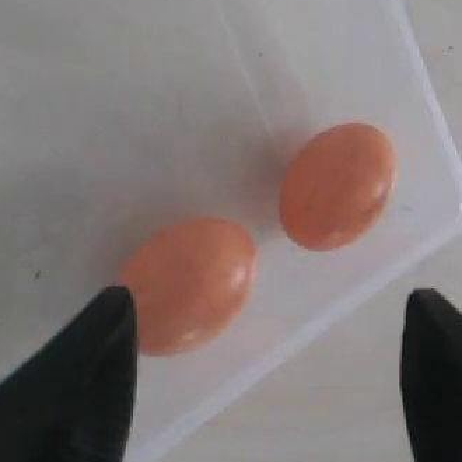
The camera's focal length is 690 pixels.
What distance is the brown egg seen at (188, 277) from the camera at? 24.3 cm
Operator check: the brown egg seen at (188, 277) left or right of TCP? Left
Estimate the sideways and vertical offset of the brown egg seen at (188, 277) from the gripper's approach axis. Left by 3.2 cm, down by 5.5 cm
